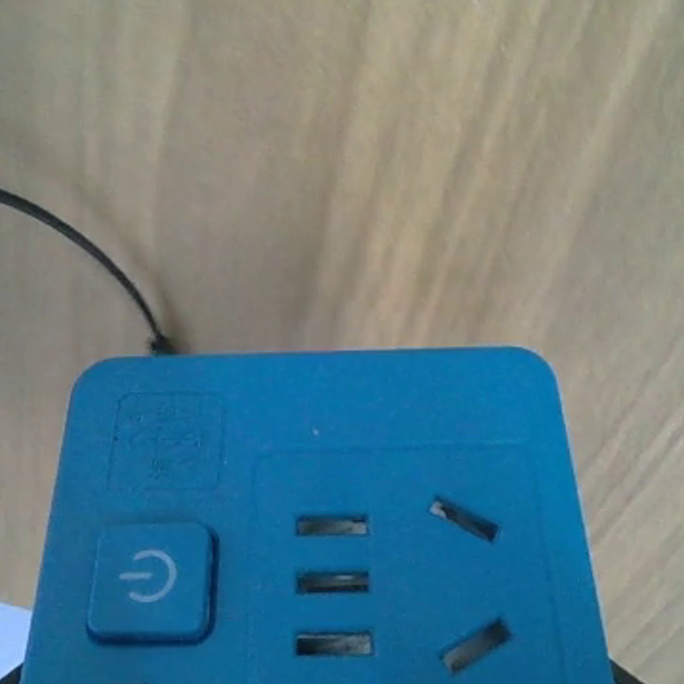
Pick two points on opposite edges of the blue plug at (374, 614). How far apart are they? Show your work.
Real span ≈ 5.8 cm
Opposite edges: (35, 614), (599, 614)
Apparent span = 599 - 35 = 564 px
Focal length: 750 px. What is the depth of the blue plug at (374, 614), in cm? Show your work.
Distance from the camera = focal length * real span / apparent span = 750 * 5.8 / 564 = 7.7 cm
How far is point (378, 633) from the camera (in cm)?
7.4
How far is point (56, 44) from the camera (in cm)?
12.7
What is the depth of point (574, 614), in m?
0.07
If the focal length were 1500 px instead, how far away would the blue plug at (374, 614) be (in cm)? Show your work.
Distance from the camera = focal length * real span / apparent span = 1500 * 5.8 / 564 = 15.4 cm
